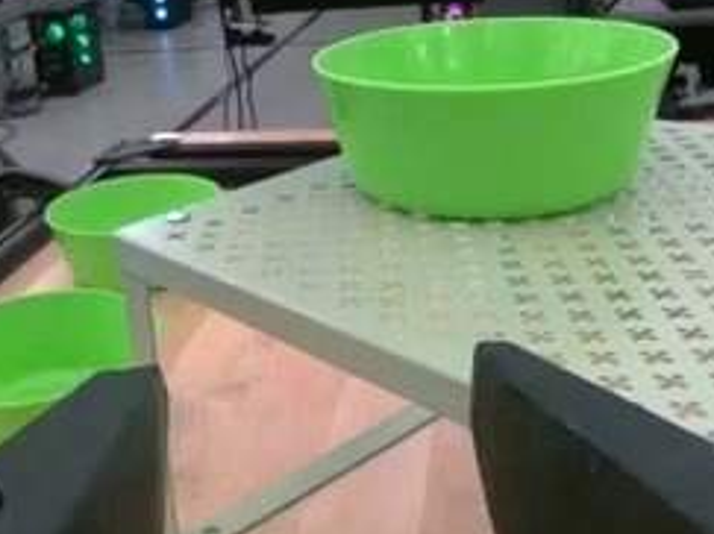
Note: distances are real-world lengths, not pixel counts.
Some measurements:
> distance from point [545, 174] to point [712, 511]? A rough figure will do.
23 cm
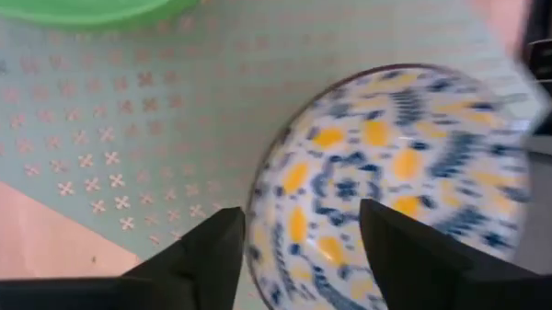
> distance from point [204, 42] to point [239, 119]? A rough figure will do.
6 cm
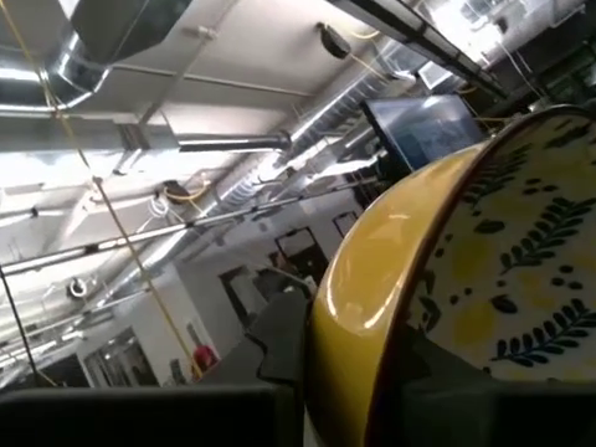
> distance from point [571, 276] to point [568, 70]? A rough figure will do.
556 cm
